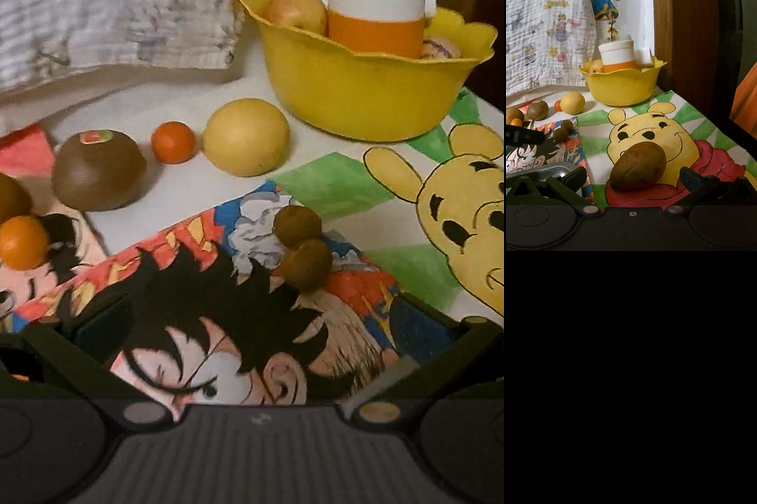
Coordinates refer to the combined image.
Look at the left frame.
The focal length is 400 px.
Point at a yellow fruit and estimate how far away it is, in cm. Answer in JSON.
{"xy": [247, 136], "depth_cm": 26.7}
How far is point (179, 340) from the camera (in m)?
0.194
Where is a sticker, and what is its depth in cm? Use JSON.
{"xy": [96, 137], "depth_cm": 24.3}
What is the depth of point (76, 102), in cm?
30.3
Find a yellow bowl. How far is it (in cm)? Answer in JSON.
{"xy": [366, 90], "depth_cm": 26.5}
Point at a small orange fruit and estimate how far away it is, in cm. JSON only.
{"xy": [173, 142], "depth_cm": 29.1}
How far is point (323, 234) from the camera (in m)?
0.248
